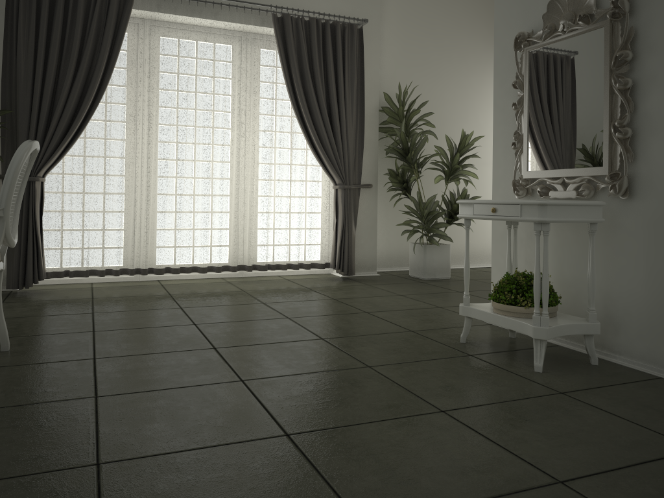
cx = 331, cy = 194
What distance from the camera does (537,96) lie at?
3329 mm

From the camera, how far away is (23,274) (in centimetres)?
460

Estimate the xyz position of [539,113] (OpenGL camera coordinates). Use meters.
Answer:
(1.20, 0.47, -3.31)

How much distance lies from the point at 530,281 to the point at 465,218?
1.59 feet

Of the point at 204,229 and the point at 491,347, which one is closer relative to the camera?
the point at 491,347

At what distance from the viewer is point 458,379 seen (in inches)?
100

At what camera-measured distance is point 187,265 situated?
5303 mm

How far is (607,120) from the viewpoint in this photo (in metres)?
2.87

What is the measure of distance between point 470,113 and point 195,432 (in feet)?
19.0

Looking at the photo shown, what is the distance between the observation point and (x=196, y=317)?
380cm

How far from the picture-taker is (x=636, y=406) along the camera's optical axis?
224 centimetres

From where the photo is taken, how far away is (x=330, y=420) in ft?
6.71

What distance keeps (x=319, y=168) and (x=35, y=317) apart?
118 inches

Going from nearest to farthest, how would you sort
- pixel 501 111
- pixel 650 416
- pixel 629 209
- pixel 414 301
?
1. pixel 650 416
2. pixel 629 209
3. pixel 501 111
4. pixel 414 301

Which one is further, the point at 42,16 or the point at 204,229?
the point at 204,229

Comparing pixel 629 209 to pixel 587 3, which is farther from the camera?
pixel 587 3

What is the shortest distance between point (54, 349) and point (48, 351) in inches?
1.6

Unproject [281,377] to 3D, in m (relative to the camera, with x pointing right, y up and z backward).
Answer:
(-0.22, -0.81, -2.53)

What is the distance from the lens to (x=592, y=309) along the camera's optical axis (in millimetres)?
2794

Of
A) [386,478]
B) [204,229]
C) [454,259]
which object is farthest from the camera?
[454,259]

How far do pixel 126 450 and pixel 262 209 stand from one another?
3837 millimetres

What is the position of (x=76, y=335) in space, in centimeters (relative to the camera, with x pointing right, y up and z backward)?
(-145, -80, -325)

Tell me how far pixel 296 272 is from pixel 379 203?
124 cm
